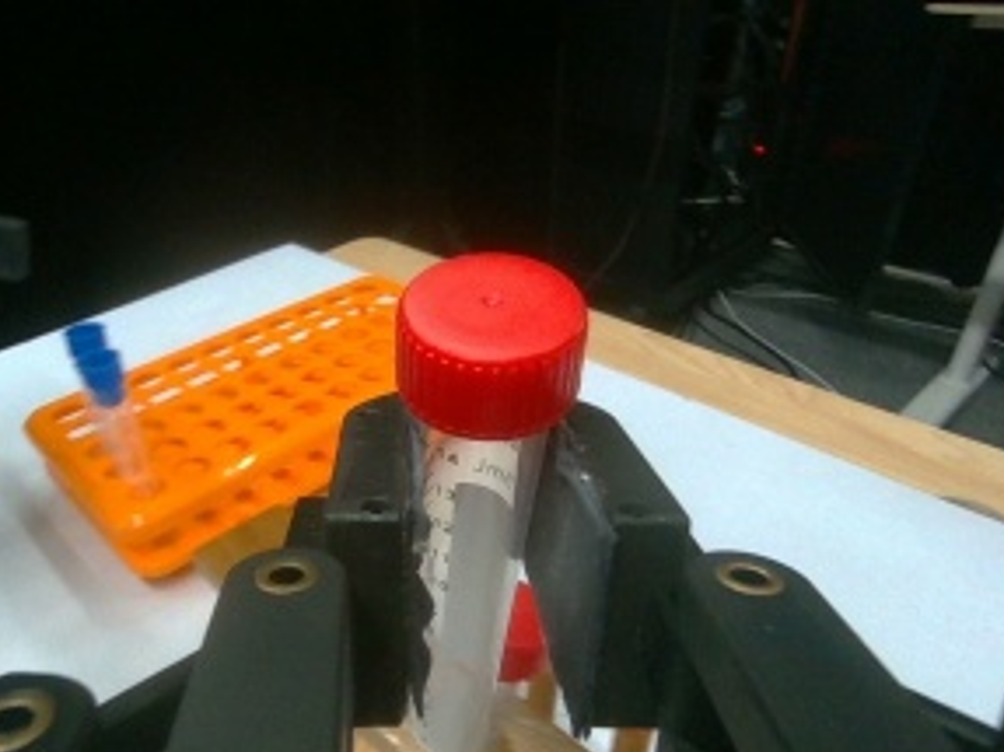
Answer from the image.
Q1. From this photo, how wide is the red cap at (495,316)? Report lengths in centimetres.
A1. around 1.6 centimetres

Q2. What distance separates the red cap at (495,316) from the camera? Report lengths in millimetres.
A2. around 67 millimetres

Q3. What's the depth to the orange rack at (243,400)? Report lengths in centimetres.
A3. around 39.4 centimetres

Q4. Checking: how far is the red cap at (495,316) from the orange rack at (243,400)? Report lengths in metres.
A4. around 0.339 metres

